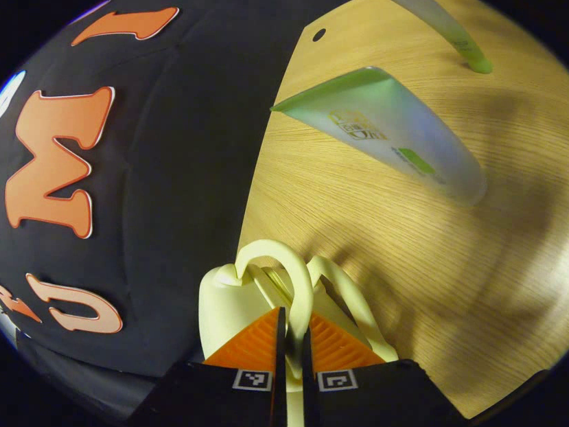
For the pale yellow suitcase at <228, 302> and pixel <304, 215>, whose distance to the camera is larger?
Farther: pixel <304, 215>

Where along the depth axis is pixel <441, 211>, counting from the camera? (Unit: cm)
Estimated at 19 cm.

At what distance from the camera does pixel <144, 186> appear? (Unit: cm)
That's 44 cm.

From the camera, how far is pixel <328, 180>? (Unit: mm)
351 mm or so.

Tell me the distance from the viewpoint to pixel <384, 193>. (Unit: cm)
Estimated at 26 cm.

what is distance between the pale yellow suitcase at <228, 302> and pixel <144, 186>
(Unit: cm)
Just about 41 cm.

